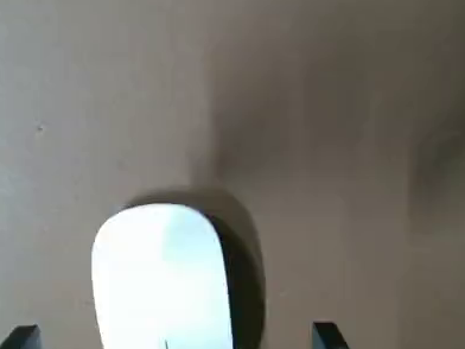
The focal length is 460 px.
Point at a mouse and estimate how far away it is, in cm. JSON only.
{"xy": [158, 258], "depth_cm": 19.9}
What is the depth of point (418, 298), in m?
0.22
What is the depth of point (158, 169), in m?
0.20
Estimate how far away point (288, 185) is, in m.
0.20
